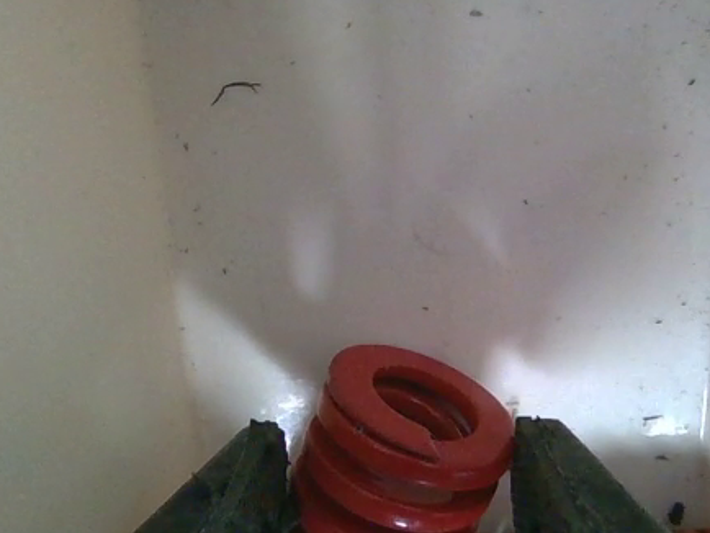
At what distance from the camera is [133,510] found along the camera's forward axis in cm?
12.8

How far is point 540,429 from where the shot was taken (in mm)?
93

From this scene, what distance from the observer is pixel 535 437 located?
0.10 m

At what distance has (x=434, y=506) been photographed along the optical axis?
10.5cm

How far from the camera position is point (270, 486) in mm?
98

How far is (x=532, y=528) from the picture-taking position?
91 millimetres

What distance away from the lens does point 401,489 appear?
10.6 centimetres
